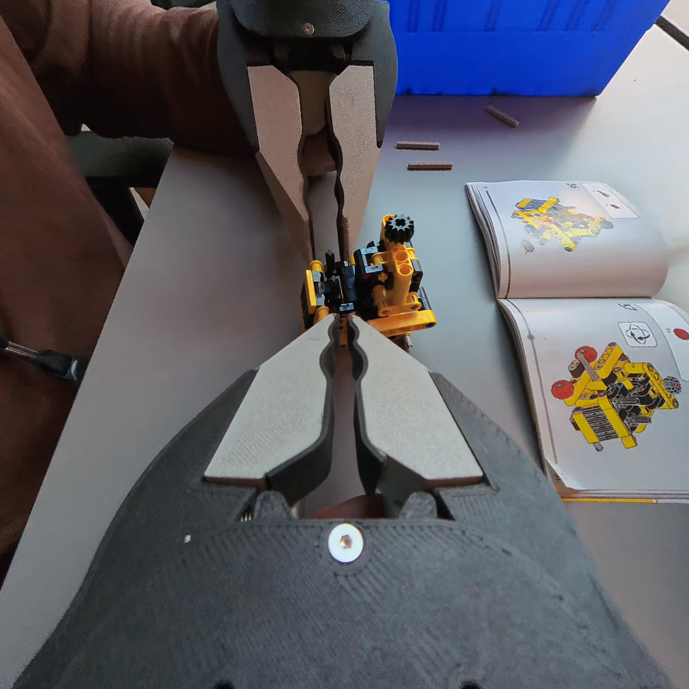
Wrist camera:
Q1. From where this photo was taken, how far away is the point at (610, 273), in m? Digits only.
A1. 0.185

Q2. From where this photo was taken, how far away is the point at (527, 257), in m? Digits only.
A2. 0.190

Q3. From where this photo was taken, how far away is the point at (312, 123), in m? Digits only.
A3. 0.190

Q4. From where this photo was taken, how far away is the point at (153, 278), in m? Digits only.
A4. 0.216

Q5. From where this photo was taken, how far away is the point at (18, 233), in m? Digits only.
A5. 0.197

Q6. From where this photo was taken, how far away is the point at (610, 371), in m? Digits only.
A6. 0.158

